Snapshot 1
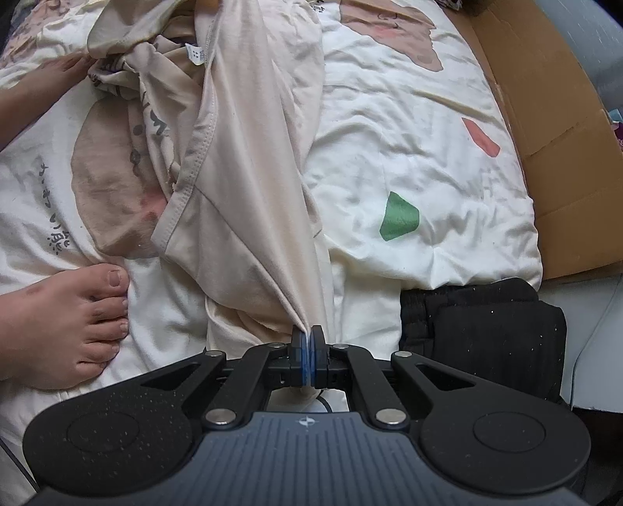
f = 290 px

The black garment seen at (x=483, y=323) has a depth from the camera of 26 cm.
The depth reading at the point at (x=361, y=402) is 7 cm.
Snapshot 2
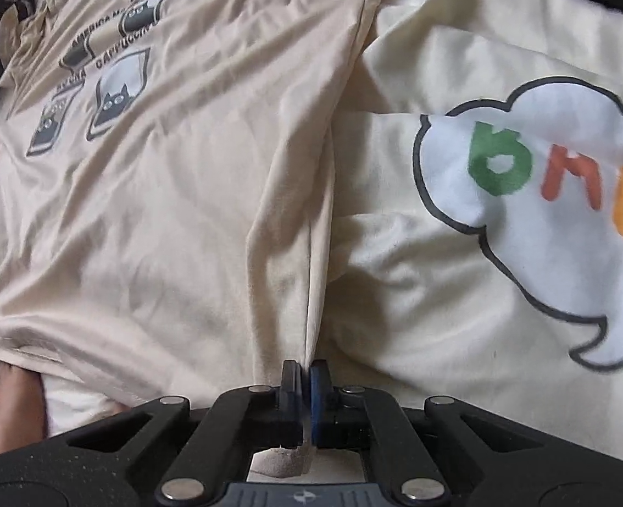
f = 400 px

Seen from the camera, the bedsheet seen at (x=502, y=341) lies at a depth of 16 cm.
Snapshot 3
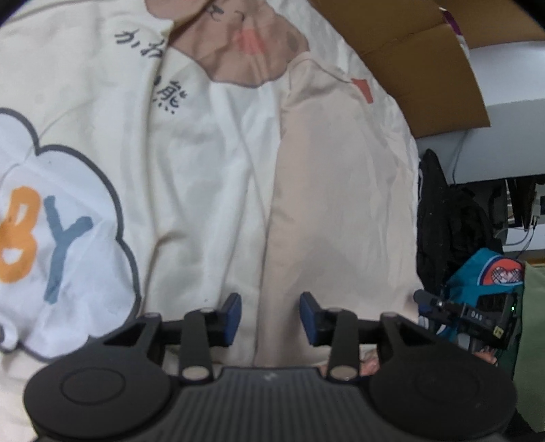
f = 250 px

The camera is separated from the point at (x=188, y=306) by 14 cm.
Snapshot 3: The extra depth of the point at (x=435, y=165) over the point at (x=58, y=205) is 40 cm.
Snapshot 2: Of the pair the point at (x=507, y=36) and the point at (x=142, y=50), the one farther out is the point at (x=142, y=50).
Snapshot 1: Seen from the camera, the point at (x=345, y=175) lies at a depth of 28 cm.
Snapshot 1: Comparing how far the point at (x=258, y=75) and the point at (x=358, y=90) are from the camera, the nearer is the point at (x=258, y=75).
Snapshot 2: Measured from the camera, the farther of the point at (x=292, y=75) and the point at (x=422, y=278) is the point at (x=292, y=75).
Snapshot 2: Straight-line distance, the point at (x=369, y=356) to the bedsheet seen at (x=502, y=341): 6 cm.
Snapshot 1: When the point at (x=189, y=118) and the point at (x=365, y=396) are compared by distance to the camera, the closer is the point at (x=365, y=396).
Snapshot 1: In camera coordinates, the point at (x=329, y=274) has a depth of 23 cm.
